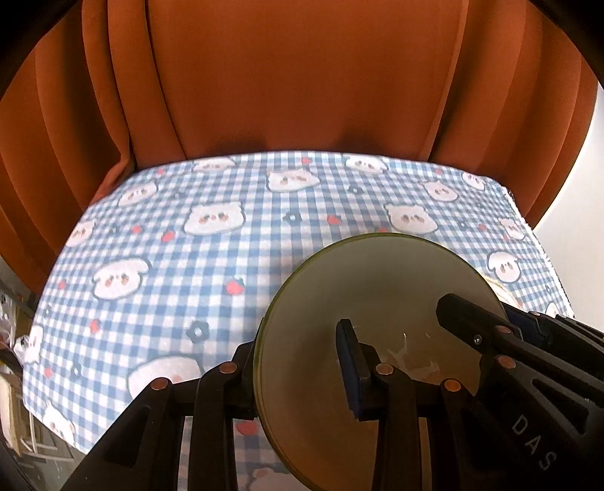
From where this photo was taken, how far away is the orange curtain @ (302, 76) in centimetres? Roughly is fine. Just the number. 34
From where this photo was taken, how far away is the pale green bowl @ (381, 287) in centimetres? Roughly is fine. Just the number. 12
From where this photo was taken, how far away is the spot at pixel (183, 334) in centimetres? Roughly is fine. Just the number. 23
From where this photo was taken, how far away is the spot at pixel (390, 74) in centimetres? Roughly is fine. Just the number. 33
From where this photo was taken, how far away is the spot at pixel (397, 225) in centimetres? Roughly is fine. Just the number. 36
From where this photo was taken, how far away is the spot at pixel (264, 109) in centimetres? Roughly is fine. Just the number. 40
